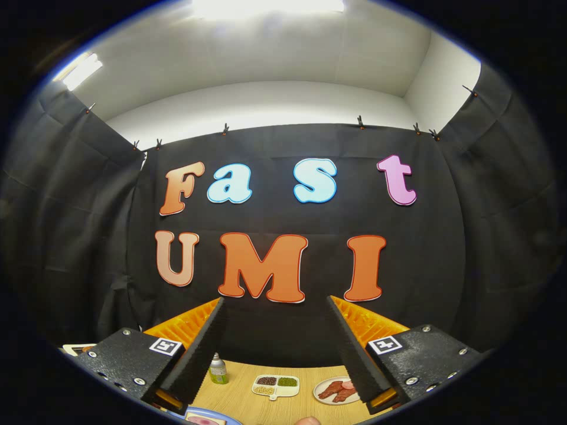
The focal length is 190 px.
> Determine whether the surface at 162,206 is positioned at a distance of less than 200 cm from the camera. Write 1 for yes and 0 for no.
1
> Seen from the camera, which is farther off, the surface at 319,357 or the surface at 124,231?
The surface at 124,231
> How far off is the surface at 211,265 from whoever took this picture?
79.8 cm
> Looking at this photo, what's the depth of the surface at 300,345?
59.6 cm
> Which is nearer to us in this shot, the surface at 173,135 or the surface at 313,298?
The surface at 313,298
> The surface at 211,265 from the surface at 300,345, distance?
55.6 cm
